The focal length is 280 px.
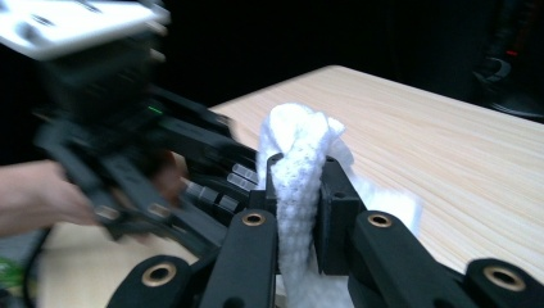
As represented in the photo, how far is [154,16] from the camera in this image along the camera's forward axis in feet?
0.44

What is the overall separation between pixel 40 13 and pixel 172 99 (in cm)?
7.5

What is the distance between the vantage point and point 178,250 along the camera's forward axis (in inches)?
10.72

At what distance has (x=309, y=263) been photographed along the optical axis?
8.4 cm

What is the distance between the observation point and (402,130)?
405 mm

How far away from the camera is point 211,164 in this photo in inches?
6.70

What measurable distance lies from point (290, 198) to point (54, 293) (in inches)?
11.21

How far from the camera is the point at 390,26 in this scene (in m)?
1.34

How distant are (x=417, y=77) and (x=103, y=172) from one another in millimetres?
1633

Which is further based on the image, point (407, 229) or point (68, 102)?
point (68, 102)

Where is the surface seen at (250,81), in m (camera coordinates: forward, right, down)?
(0.945, -0.070, -0.245)

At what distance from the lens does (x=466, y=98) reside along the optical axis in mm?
1418

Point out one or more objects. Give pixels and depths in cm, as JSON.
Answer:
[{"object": "white wipe", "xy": [298, 154], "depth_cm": 8.7}]

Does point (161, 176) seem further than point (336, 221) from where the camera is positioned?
Yes

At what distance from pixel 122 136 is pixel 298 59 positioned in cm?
97.6

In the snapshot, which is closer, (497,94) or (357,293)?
(357,293)

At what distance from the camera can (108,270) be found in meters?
0.26

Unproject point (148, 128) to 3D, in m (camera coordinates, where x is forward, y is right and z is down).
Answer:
(0.162, -0.072, -0.014)
